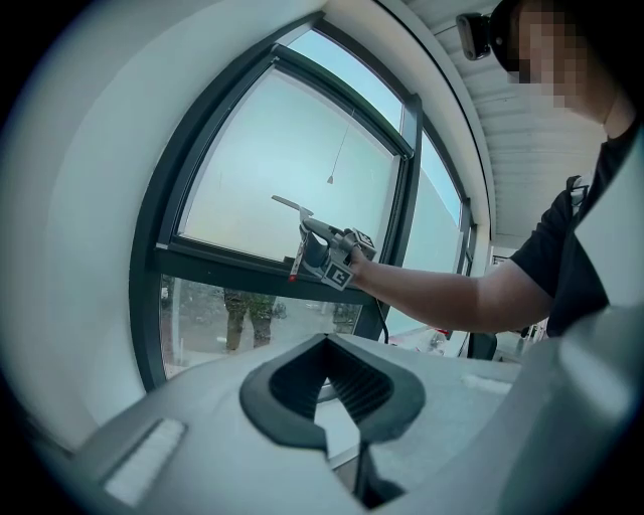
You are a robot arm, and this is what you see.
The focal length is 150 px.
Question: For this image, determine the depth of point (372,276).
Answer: 0.315 metres

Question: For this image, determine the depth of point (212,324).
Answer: 0.444 metres

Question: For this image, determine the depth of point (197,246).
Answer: 0.316 metres

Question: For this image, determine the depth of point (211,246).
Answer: 0.344 metres

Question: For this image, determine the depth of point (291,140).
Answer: 0.445 metres

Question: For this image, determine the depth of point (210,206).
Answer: 0.365 metres

